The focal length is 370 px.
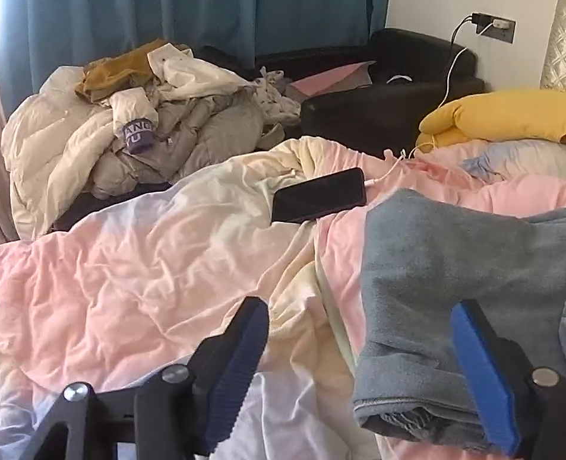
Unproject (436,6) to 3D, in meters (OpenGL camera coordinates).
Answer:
(0.598, 0.934, -1.198)

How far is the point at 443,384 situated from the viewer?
0.221 m

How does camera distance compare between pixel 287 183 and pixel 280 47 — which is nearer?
pixel 287 183

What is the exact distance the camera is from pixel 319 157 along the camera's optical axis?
0.594 meters

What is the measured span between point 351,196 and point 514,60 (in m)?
0.978

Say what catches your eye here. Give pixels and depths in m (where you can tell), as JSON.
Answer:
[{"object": "black phone", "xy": [320, 197], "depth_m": 0.539}, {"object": "black chair", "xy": [394, 84]}]

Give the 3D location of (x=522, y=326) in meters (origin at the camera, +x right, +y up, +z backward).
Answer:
(0.219, -0.096, -0.278)

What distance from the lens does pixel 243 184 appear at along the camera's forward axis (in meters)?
0.595

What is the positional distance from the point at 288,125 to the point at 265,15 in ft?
1.911

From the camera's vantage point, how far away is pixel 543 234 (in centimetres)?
32.1

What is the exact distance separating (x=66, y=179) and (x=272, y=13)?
104.4 cm

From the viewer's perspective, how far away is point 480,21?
1.003 m

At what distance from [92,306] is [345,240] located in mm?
347

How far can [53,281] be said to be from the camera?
0.452m

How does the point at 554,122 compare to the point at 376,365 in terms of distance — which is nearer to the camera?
the point at 376,365

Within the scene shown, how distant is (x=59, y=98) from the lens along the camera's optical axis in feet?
3.188

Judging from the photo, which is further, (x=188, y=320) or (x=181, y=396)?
(x=188, y=320)

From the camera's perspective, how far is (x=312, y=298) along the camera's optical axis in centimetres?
38.0
